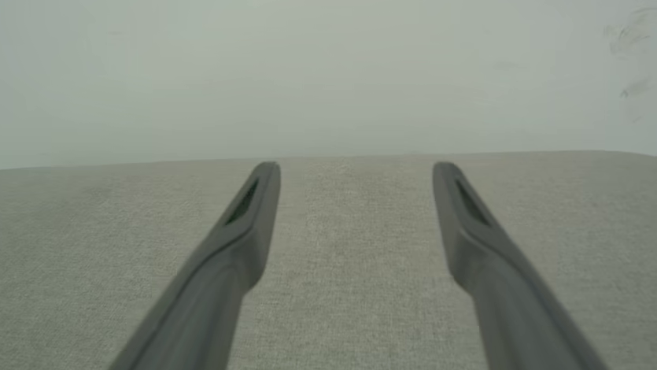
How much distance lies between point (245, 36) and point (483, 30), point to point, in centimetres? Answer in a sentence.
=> A string stretched from point (245, 36) to point (483, 30) would measure 38.5 centimetres.
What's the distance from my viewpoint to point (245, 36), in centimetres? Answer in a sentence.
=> From the viewpoint of this photo, point (245, 36) is 62.7 centimetres away.
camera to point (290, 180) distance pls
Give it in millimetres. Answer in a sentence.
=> The distance from the camera to point (290, 180) is 439 millimetres.
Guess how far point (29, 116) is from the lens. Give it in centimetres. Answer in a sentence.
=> Looking through the camera, point (29, 116) is about 78.6 centimetres away.
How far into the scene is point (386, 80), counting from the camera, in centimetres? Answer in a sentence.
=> From the viewpoint of this photo, point (386, 80) is 62.5 centimetres away.
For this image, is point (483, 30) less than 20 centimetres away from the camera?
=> No
